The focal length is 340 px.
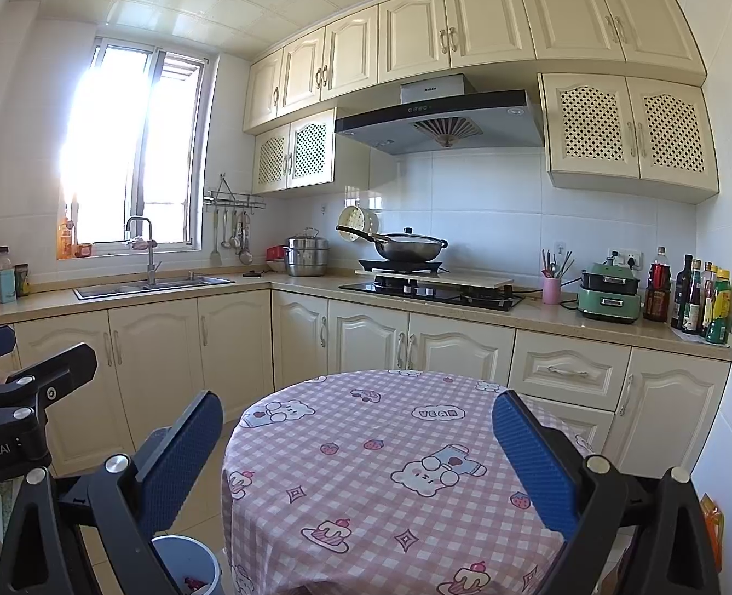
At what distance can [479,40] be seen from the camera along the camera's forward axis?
1053 mm

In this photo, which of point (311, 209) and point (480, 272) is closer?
point (480, 272)

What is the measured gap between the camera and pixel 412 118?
1.245 meters

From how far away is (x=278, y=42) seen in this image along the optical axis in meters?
1.721

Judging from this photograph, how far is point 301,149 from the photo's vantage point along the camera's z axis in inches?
73.53

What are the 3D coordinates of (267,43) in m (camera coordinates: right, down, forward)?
(-0.644, -1.702, 1.722)

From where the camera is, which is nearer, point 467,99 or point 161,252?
point 467,99

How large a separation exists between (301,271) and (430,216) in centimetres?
82.3

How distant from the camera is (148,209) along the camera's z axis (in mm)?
1740

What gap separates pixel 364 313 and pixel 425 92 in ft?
3.343

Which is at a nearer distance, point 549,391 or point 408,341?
point 549,391

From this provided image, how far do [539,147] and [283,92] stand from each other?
150.0cm

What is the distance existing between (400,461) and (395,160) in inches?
69.44

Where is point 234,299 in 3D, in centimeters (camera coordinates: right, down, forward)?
(-63.4, 0.9, 154.3)

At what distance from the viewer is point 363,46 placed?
1386mm

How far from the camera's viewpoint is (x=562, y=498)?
0.068 metres

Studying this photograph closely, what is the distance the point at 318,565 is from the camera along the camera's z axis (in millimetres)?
246

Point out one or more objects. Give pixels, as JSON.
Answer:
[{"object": "bin", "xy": [191, 577]}]
